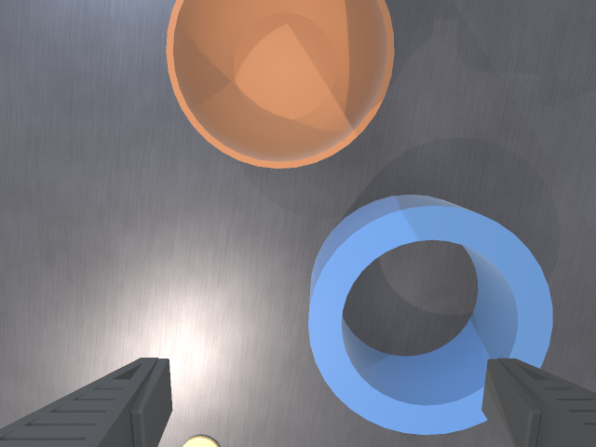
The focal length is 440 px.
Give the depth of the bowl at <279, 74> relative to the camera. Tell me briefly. 21.9 cm or so.
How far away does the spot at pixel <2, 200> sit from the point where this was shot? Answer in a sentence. It's about 24.1 cm away.
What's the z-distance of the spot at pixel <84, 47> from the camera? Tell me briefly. Close to 22.5 cm.
